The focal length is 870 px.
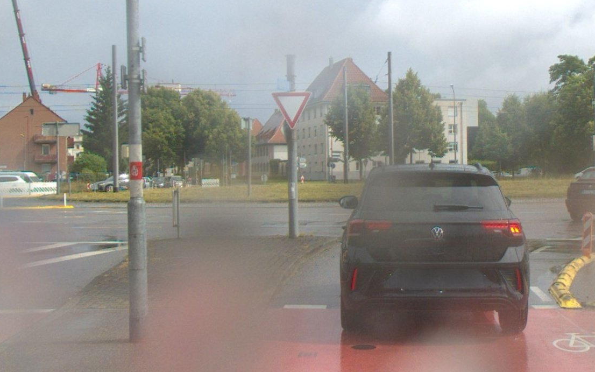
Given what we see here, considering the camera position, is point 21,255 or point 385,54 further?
point 385,54

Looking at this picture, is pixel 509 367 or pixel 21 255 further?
pixel 509 367

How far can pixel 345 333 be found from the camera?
7.71m

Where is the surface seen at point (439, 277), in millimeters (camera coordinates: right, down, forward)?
(1224, 752, 7407)

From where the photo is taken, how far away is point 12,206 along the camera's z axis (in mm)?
3820

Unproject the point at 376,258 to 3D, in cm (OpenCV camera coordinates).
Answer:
(69, 61, 759)

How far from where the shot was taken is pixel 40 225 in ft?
12.4

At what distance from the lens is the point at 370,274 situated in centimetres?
757

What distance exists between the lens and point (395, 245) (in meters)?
7.53

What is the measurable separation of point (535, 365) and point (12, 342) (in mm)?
4943

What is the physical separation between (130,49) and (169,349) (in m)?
2.55

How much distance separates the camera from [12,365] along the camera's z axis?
370 centimetres

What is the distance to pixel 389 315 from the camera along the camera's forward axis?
7534 mm

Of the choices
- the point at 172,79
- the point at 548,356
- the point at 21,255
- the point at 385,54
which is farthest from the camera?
the point at 385,54

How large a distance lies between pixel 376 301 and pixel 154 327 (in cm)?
242

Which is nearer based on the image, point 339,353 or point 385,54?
point 339,353

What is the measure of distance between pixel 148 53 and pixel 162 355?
2535mm

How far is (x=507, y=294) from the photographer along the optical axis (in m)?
7.46

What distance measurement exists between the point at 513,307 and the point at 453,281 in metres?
0.60

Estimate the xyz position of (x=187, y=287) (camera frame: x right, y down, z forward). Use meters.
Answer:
(-1.35, 1.20, 10.97)

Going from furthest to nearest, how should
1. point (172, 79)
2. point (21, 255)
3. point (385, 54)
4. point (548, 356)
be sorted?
1. point (385, 54)
2. point (172, 79)
3. point (548, 356)
4. point (21, 255)

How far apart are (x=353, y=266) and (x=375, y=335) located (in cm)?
63

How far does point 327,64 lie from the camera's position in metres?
18.0
